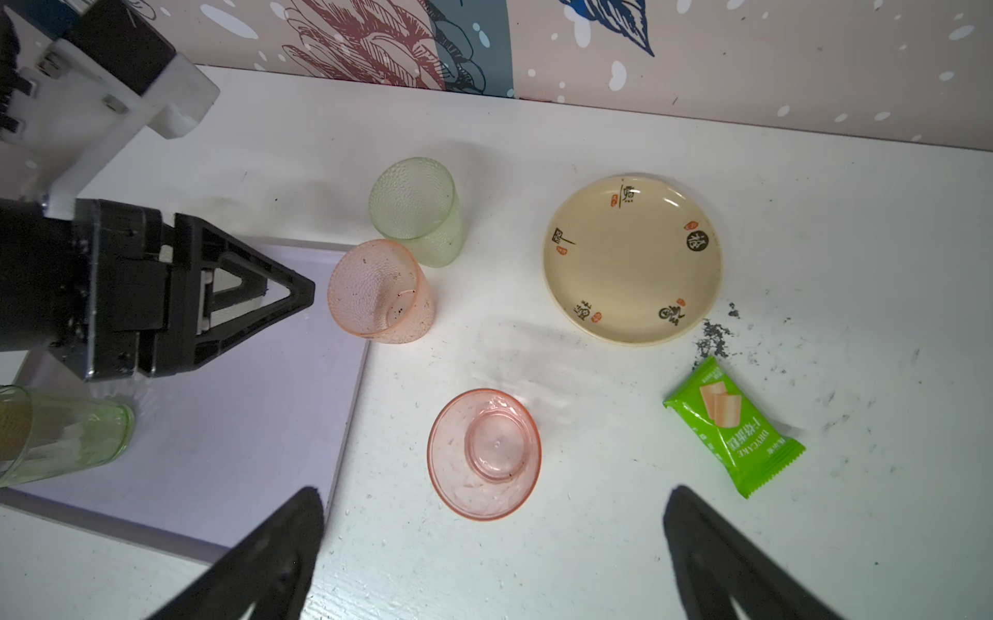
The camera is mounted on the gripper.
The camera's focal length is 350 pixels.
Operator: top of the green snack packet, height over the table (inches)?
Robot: 0.7 in
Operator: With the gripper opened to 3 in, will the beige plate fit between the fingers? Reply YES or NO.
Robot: NO
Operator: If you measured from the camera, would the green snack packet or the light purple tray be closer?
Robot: the green snack packet
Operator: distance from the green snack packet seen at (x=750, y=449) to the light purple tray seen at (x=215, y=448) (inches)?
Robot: 17.8 in
